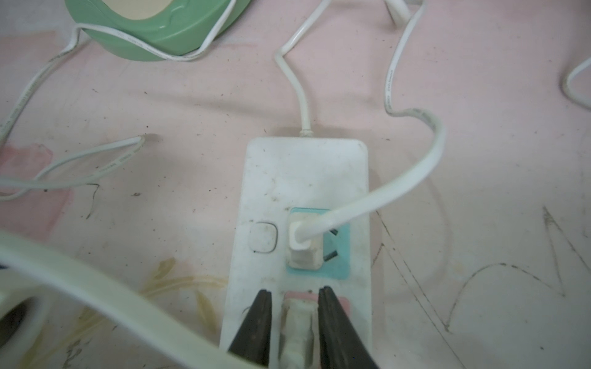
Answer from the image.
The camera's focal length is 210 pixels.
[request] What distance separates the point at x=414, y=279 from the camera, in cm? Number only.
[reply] 13.2
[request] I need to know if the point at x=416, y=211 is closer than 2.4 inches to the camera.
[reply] no
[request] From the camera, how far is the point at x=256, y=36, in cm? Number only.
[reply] 19.3
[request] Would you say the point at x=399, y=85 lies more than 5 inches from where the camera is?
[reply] yes
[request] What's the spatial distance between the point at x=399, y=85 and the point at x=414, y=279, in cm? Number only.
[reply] 13.4
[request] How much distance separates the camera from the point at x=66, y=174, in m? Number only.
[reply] 0.176
